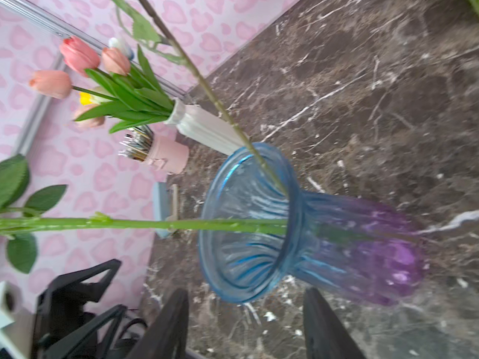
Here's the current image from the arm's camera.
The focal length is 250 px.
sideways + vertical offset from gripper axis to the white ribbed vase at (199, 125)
Left: 8.9 centimeters, down: 7.9 centimeters
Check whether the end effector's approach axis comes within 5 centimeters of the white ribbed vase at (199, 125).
No
